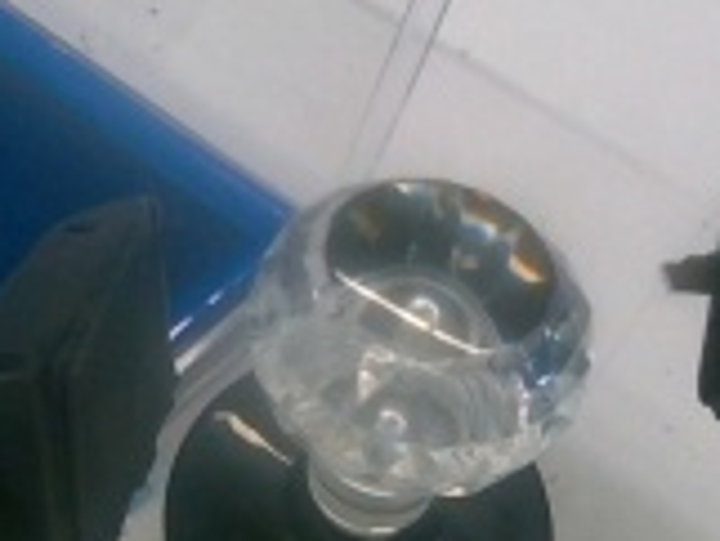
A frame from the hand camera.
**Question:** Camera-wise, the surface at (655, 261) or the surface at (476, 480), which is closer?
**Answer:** the surface at (476, 480)

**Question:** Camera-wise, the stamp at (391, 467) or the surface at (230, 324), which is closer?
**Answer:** the stamp at (391, 467)

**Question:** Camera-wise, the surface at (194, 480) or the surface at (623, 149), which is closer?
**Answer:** the surface at (194, 480)

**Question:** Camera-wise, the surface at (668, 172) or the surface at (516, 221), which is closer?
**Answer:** the surface at (516, 221)

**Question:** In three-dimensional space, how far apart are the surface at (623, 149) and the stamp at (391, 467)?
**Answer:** 0.141 metres

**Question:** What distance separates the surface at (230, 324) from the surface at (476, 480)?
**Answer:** 0.073 metres

